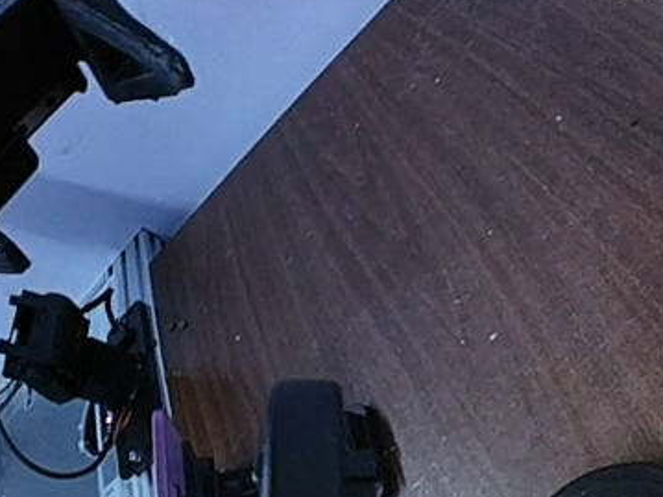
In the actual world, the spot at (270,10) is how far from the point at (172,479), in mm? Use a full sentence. Measured point to point, the spot at (270,10) and the point at (172,479) are 484 millimetres apart.
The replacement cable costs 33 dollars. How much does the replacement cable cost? 33 dollars
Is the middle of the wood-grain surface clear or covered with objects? It is mostly clear, with just a few small specks on it.
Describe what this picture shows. A tilted view of a dark brown wood-grain surface beside a pale bluish wall, with black robot parts, a metal rail and cables around the left and bottom edges.
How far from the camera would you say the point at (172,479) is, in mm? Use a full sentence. From the viewpoint of this photo, the point at (172,479) is 335 millimetres away.
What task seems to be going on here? No clear task can be made out, as nothing is plainly being handled.
